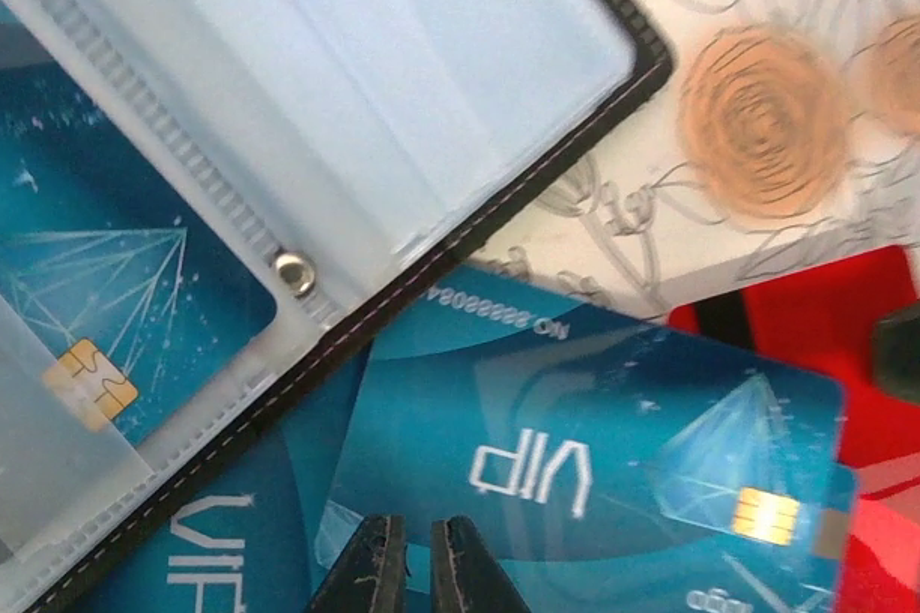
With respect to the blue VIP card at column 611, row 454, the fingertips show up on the left side of the frame.
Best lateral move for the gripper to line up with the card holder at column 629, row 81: right.
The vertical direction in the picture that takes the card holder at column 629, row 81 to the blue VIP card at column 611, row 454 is down.
